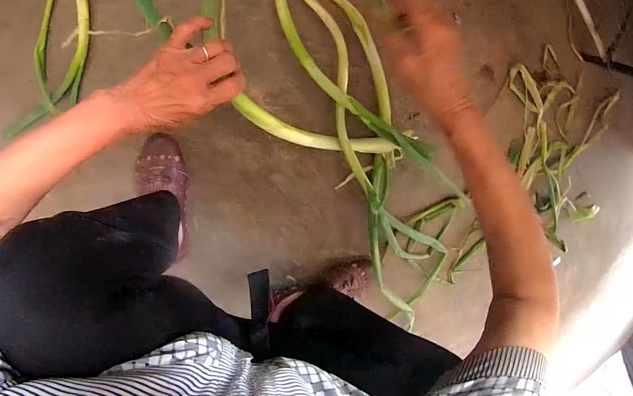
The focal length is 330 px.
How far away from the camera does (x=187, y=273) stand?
560mm

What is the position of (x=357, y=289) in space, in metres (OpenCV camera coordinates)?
(0.076, 0.162, 0.573)

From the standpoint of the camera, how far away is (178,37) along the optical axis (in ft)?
0.826

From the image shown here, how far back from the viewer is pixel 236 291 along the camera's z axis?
0.578 meters

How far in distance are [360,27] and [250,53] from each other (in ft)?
0.506

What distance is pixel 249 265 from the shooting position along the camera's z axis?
0.559 m

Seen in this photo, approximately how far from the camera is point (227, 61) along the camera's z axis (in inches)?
11.05

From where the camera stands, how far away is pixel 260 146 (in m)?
0.484

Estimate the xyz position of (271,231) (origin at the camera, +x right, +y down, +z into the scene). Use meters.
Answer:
(-0.071, 0.054, 0.534)

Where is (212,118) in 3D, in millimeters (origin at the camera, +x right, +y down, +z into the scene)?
(-154, -119, 469)

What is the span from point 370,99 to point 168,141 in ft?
0.968

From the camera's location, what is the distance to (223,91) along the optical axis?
289 millimetres

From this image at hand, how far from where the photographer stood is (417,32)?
25.3 cm

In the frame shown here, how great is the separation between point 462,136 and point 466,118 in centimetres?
1.6

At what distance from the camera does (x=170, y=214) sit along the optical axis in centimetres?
37.5
